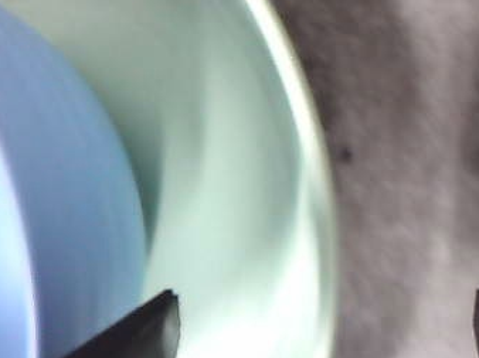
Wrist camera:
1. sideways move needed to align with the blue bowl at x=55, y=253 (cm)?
Looks like 4.9 centimetres left.
